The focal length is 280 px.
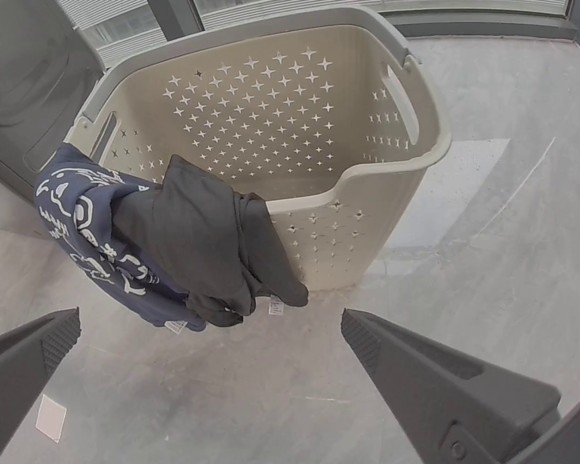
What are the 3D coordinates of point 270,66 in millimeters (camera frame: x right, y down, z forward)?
(-17, -224, 346)

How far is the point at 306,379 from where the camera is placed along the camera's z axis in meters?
0.45

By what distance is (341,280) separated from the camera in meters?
0.45

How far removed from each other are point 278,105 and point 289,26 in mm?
130

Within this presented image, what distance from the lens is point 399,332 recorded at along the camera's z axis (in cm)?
9.3

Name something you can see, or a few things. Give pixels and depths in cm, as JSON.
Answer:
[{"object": "black garment", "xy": [204, 239], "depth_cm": 21.8}]

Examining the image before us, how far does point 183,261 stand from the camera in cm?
22.9

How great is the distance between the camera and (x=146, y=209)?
209 mm

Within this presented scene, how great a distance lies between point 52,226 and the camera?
21.4 cm

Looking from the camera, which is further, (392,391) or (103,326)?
(103,326)

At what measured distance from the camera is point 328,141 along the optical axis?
0.48 m

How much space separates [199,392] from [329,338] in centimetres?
23.2

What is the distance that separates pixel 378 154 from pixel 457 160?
31.7 centimetres

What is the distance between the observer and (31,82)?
1.035ft

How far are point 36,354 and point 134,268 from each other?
0.741ft

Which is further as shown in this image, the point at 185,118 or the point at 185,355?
the point at 185,355

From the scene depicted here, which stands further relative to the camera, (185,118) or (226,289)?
(185,118)

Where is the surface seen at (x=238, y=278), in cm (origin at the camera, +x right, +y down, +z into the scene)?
(-4.5, 4.3, 25.3)
